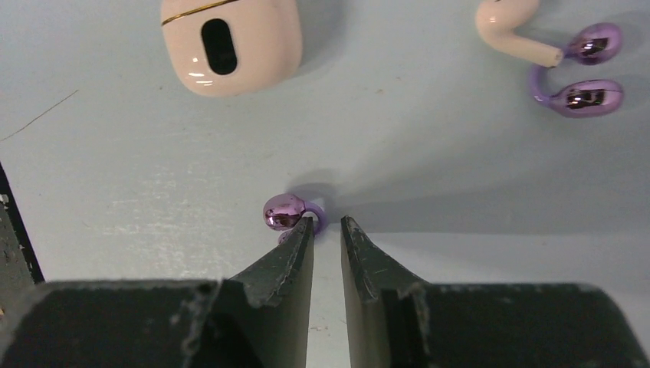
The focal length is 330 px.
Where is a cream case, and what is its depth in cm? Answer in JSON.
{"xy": [230, 42], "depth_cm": 11.6}
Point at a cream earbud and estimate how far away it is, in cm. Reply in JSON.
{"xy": [512, 27], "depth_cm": 10.8}
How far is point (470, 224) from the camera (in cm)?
13.7
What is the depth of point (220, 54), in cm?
11.8
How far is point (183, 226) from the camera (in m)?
0.175
